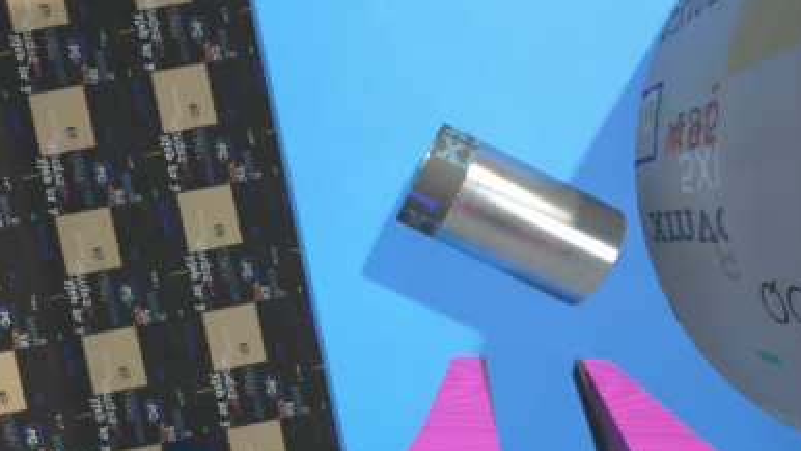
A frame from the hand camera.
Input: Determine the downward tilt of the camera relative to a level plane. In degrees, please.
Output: 86
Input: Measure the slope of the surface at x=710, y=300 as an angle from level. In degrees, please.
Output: 88
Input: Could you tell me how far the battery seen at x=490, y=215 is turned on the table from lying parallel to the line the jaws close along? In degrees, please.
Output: 24
